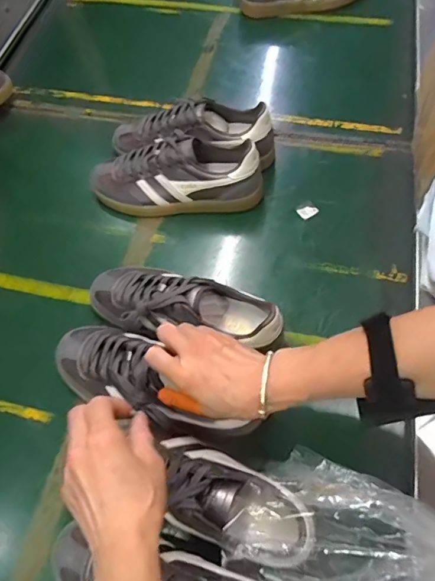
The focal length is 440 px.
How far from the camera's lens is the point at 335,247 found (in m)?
0.63

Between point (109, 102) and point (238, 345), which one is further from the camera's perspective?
point (109, 102)

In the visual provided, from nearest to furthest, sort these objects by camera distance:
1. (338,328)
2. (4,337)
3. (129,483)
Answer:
(129,483) < (338,328) < (4,337)

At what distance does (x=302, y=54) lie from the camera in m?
0.85

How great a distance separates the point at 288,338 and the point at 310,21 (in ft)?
2.27

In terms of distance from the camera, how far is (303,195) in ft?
2.18

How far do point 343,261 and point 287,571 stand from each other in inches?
15.46

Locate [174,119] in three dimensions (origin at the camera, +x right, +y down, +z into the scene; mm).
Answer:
(-63, -252, 652)

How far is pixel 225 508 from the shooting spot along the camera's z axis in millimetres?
422

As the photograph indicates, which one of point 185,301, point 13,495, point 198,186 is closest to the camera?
point 185,301

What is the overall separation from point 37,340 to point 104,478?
80.8cm

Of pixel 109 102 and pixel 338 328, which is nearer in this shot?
pixel 338 328

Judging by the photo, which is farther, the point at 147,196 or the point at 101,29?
the point at 101,29

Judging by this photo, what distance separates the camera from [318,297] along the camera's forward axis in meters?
0.58

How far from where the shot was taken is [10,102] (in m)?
0.83

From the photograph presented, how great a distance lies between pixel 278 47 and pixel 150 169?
42.1 centimetres

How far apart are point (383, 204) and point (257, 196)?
0.611ft

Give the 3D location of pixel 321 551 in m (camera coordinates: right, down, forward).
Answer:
(0.084, 0.212, 0.359)

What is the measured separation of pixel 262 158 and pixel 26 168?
50.9 centimetres

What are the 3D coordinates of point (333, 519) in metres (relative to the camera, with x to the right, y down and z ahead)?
(0.098, 0.193, 0.371)

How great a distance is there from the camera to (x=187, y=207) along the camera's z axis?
0.66 meters

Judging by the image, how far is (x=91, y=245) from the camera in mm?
1016

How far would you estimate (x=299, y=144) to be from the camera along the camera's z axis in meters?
0.73
